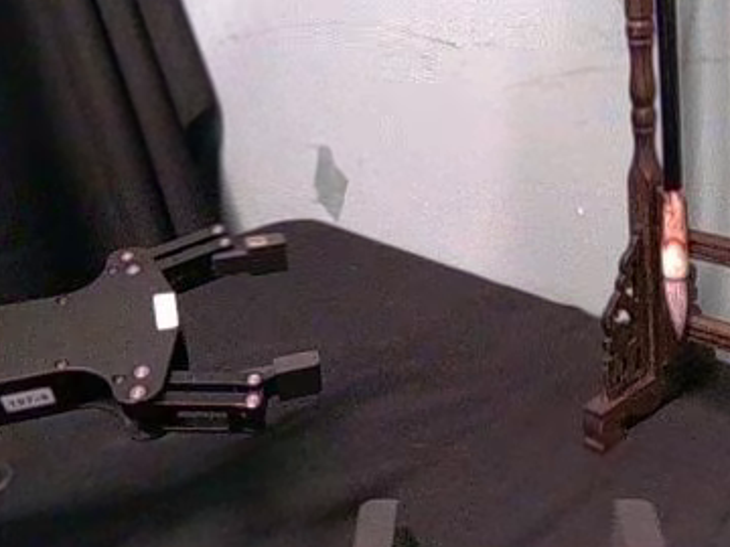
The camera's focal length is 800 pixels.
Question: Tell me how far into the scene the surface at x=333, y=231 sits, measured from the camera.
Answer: It's about 799 millimeters away.

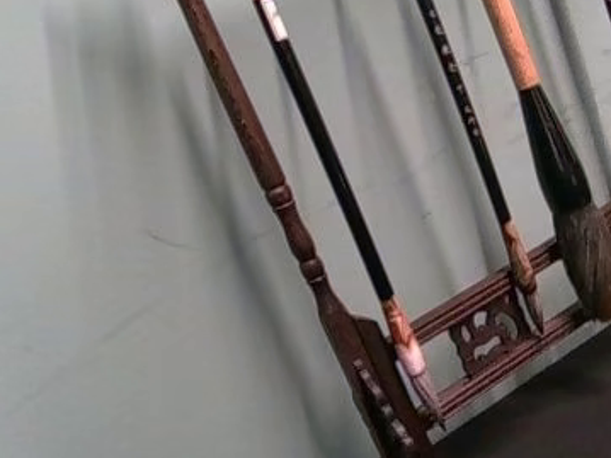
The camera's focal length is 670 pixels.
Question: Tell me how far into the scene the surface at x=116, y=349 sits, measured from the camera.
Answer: It's about 478 millimeters away.

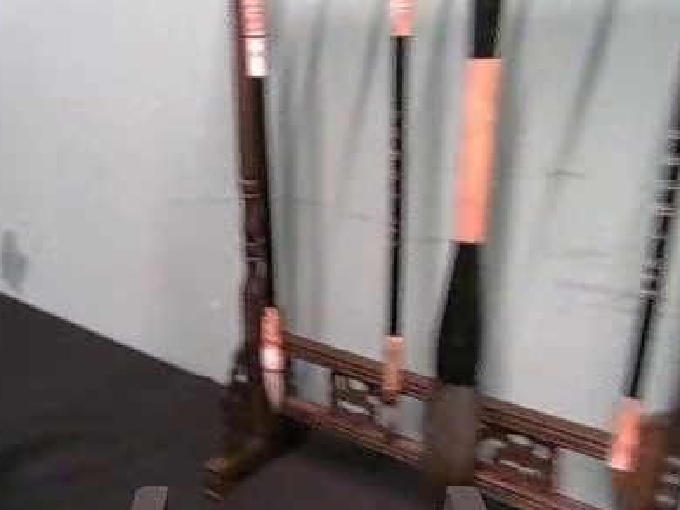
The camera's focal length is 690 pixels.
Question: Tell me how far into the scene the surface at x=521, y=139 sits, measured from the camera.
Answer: It's about 371 millimeters away.

